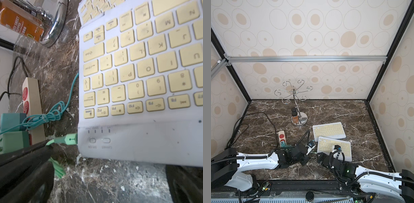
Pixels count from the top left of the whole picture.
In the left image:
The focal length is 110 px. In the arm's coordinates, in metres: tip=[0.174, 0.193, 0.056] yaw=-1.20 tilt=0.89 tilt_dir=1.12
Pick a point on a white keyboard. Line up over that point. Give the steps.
White keyboard: at (176, 137)
Where the gripper would land: (114, 163)
Gap right in the picture: about 0.048 m
Gap up in the picture: about 0.024 m
Picture right, in the arm's axes = (cos(yaw), sin(yaw)) = (cos(-1.20), sin(-1.20)) = (0.362, -0.932)
Picture up, in the arm's axes = (-sin(yaw), cos(yaw)) = (0.932, 0.362)
Move = gap right * picture right + gap up * picture up = 0.048 * (0.362, -0.932) + 0.024 * (0.932, 0.362) = (0.040, -0.036) m
New position = tip + move = (0.174, 0.193) + (0.040, -0.036) = (0.214, 0.157) m
Length of the move = sqrt(0.040^2 + (-0.036)^2) = 0.054 m
Lined up before the move (within 0.02 m)? 0.054 >= 0.02, so no
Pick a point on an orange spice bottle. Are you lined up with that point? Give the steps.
Orange spice bottle: at (18, 23)
Where the gripper would land: (114, 163)
Gap right in the picture: about -0.253 m
Gap up in the picture: about 0.241 m
Picture right, in the arm's axes = (cos(yaw), sin(yaw)) = (cos(-1.20), sin(-1.20)) = (0.362, -0.932)
Picture up, in the arm's axes = (-sin(yaw), cos(yaw)) = (0.932, 0.362)
Move = gap right * picture right + gap up * picture up = -0.253 * (0.362, -0.932) + 0.241 * (0.932, 0.362) = (0.133, 0.323) m
New position = tip + move = (0.174, 0.193) + (0.133, 0.323) = (0.307, 0.516) m
Length of the move = sqrt(0.133^2 + 0.323^2) = 0.349 m
Lined up (within 0.02 m)? 0.349 >= 0.02, so no
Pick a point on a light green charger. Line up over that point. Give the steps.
Light green charger: at (14, 140)
Where the gripper would land: (114, 163)
Gap right in the picture: about -0.247 m
Gap up in the picture: about -0.008 m (as if seen from straight overhead; perspective puts the point's pixel above the landing spot)
Picture right, in the arm's axes = (cos(yaw), sin(yaw)) = (cos(-1.20), sin(-1.20)) = (0.362, -0.932)
Picture up, in the arm's axes = (-sin(yaw), cos(yaw)) = (0.932, 0.362)
Move = gap right * picture right + gap up * picture up = -0.247 * (0.362, -0.932) + (-0.008) * (0.932, 0.362) = (-0.097, 0.227) m
New position = tip + move = (0.174, 0.193) + (-0.097, 0.227) = (0.077, 0.420) m
Length of the move = sqrt((-0.097)^2 + 0.227^2) = 0.247 m
Lined up before the move (within 0.02 m)? 0.247 >= 0.02, so no
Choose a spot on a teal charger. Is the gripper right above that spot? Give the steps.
Teal charger: at (13, 121)
Where the gripper would land: (114, 163)
Gap right in the picture: about -0.272 m
Gap up in the picture: about 0.029 m
Picture right, in the arm's axes = (cos(yaw), sin(yaw)) = (cos(-1.20), sin(-1.20)) = (0.362, -0.932)
Picture up, in the arm's axes = (-sin(yaw), cos(yaw)) = (0.932, 0.362)
Move = gap right * picture right + gap up * picture up = -0.272 * (0.362, -0.932) + 0.029 * (0.932, 0.362) = (-0.071, 0.264) m
New position = tip + move = (0.174, 0.193) + (-0.071, 0.264) = (0.103, 0.457) m
Length of the move = sqrt((-0.071)^2 + 0.264^2) = 0.273 m
Lined up (within 0.02 m)? 0.273 >= 0.02, so no
